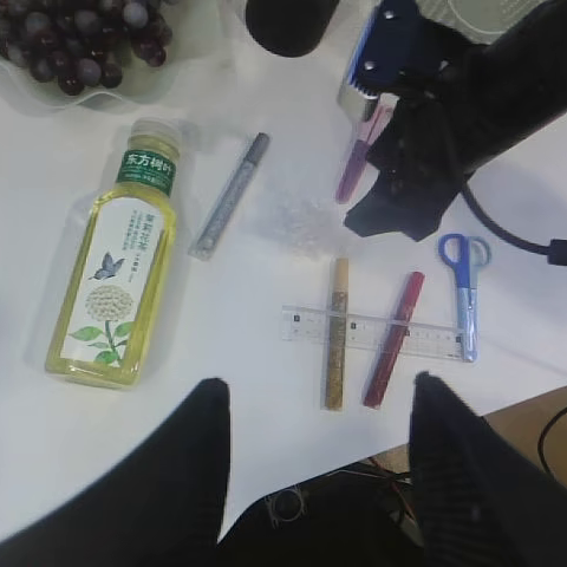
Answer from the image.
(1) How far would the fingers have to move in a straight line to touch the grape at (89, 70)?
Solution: 15.6 inches
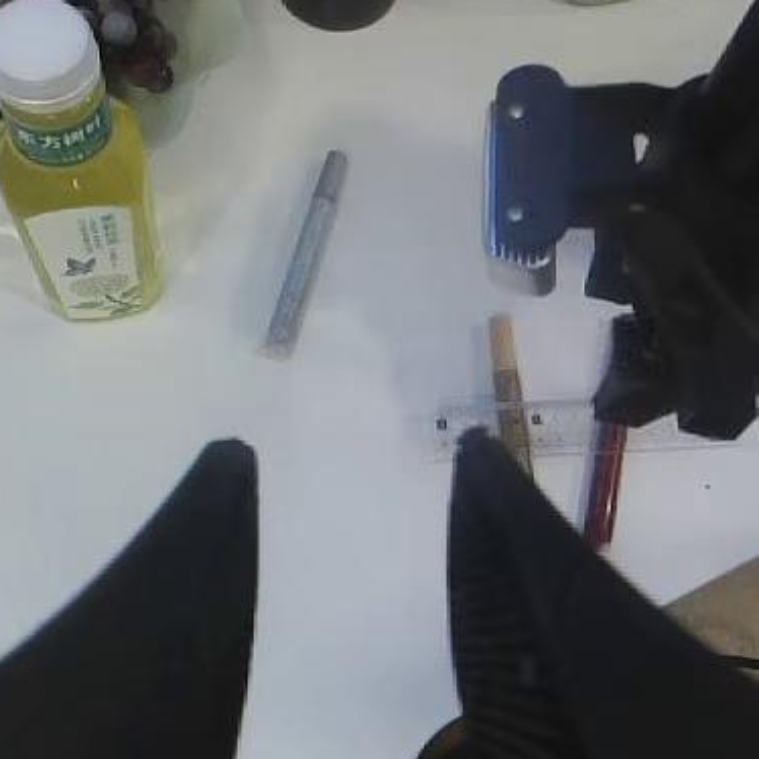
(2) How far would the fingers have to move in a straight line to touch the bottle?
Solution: 11.8 inches
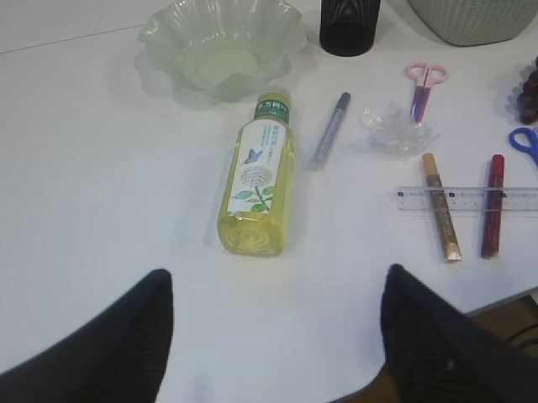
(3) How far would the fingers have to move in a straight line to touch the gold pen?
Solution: 12.6 inches
